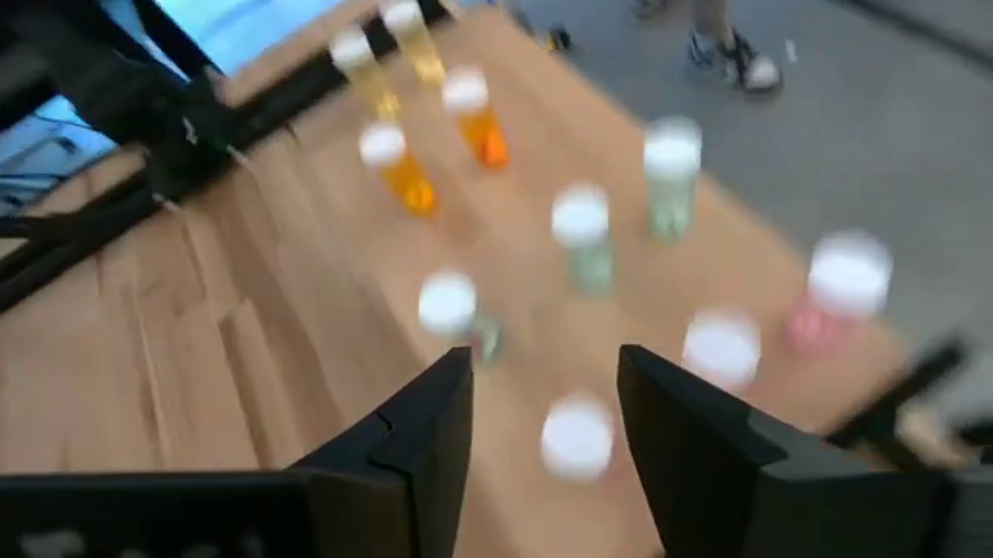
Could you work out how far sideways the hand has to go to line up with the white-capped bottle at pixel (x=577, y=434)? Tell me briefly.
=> About 1.6 cm right, I think.
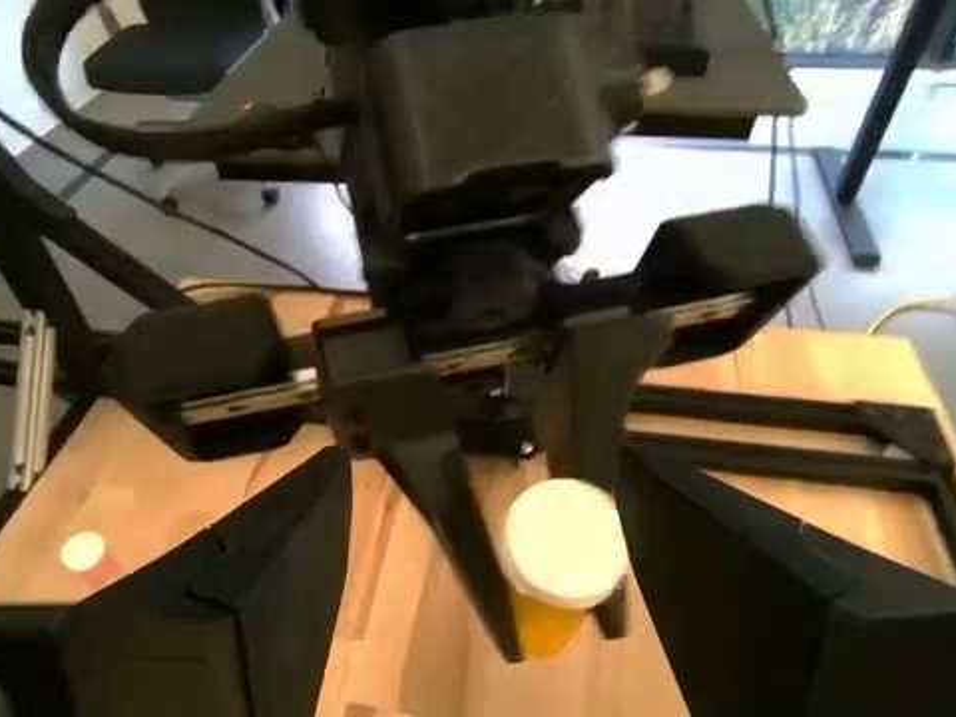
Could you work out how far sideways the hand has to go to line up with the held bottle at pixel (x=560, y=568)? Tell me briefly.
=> About 1.5 cm right, I think.
